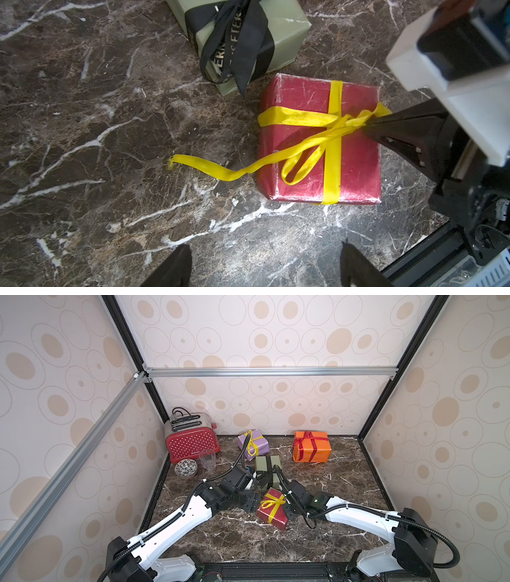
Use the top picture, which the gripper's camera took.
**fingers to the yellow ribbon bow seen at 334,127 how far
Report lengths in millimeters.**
That's about 153 mm.

